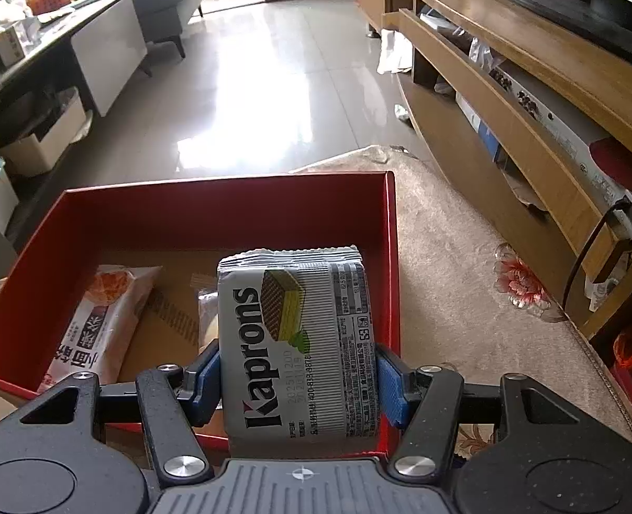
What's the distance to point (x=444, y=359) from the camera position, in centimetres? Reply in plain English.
It's roughly 22.7 centimeters from the lens.
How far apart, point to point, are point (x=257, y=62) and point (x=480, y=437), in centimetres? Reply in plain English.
Estimated: 138.4 centimeters.
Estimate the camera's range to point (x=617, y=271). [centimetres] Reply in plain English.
30.3 centimeters from the camera.
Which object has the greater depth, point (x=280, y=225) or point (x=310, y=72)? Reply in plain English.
Probably point (x=310, y=72).
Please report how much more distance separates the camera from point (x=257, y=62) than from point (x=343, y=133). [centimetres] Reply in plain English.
Around 38.2 centimeters, I think.
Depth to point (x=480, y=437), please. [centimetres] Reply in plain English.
Approximately 19.3 centimeters.
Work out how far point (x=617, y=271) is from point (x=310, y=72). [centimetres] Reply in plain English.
Roughly 110.9 centimeters in a straight line.
